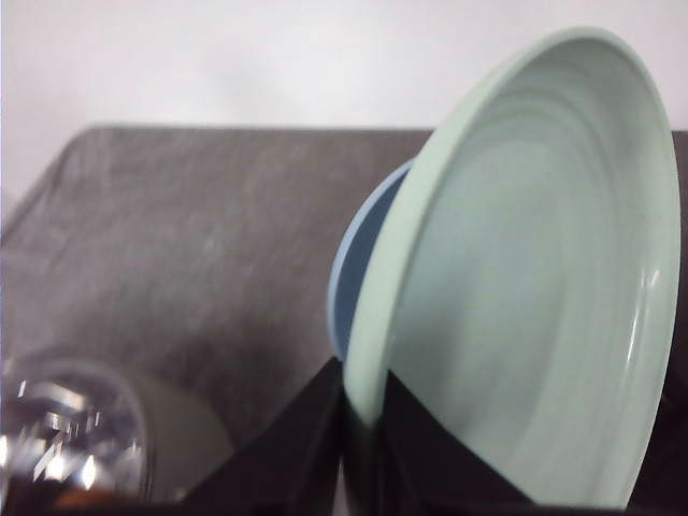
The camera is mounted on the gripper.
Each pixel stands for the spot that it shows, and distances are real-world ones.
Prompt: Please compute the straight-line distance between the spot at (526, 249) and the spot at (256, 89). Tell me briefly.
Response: About 22 inches, straight-line.

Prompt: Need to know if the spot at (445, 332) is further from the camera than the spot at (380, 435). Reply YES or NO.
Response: YES

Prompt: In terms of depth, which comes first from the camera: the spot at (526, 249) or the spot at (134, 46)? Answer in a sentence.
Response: The spot at (526, 249) is nearer.

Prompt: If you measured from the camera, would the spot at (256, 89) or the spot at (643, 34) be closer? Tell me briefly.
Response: Going with the spot at (643, 34).

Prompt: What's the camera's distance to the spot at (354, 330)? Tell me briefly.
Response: 4 inches or so.

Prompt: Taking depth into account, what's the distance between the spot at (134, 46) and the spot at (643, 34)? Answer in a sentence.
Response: It's about 24 inches.

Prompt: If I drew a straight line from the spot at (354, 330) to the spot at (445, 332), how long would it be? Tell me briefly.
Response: Just about 2 inches.

